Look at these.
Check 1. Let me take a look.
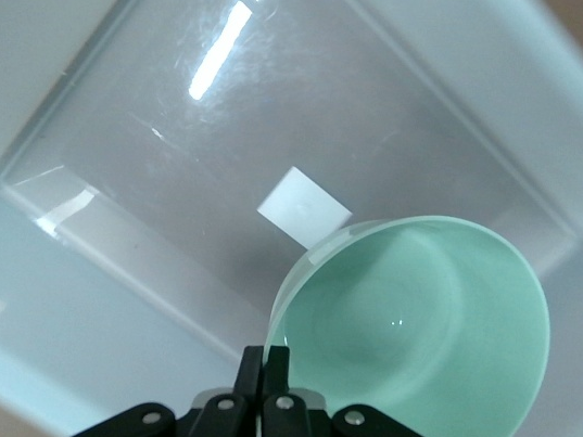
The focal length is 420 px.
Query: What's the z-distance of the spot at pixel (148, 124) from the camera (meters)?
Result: Roughly 0.237 m
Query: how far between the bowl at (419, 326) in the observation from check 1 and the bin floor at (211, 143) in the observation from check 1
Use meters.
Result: Roughly 0.149 m
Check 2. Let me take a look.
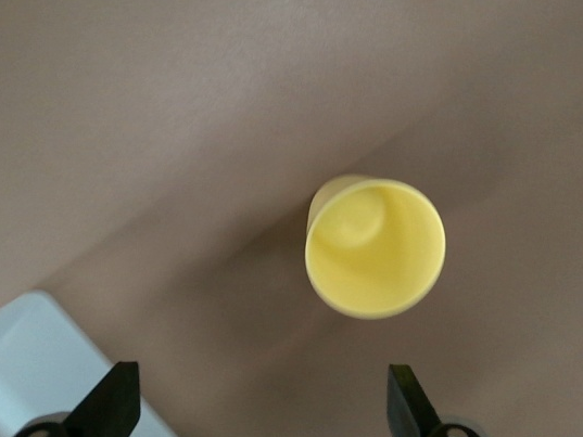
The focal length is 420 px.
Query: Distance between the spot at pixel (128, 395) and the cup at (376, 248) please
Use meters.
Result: Roughly 0.198 m
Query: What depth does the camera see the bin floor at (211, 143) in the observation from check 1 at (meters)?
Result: Roughly 0.242 m
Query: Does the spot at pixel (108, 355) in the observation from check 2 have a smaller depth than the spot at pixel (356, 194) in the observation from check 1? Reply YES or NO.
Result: NO
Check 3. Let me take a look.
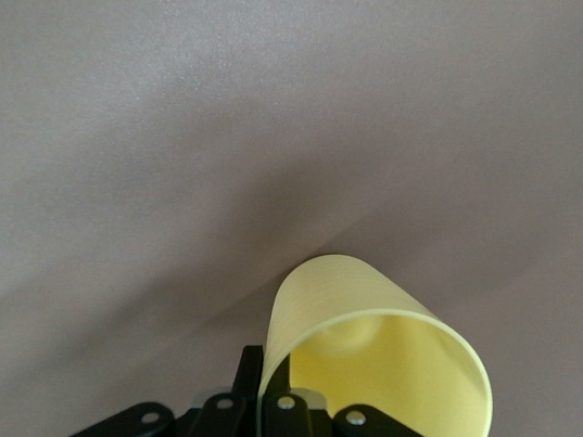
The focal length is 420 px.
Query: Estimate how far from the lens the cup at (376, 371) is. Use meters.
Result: Roughly 0.200 m
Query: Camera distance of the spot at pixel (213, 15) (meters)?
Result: Roughly 0.168 m
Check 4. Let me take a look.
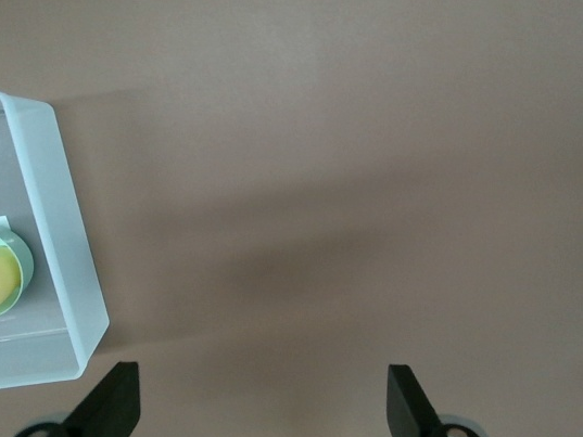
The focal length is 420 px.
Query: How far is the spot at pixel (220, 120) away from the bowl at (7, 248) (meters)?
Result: Roughly 0.308 m
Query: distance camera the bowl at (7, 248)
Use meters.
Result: Roughly 0.516 m
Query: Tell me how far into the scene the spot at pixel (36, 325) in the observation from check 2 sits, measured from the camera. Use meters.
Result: Roughly 0.308 m
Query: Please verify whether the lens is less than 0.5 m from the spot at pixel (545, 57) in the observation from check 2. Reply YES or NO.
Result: YES
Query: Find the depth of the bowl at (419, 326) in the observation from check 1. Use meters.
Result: Roughly 0.201 m
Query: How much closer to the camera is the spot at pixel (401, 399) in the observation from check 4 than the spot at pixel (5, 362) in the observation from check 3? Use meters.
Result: 0.069 m
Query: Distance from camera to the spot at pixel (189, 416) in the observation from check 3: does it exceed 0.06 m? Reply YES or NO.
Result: YES
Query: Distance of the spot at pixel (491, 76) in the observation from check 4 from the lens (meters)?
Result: Roughly 0.505 m
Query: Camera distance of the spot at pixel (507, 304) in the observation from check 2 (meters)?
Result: Roughly 0.334 m
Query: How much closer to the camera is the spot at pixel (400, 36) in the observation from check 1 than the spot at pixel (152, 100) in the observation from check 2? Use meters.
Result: 0.047 m
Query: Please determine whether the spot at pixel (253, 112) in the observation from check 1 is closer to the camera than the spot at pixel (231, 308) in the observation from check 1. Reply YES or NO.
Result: YES
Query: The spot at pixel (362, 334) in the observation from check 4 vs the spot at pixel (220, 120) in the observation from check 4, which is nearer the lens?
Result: The spot at pixel (220, 120) in the observation from check 4
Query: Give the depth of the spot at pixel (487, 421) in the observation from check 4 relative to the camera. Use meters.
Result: Roughly 0.651 m
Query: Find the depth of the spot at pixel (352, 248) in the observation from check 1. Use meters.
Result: Roughly 0.195 m
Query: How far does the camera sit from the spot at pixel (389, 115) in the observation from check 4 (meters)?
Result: Roughly 0.515 m
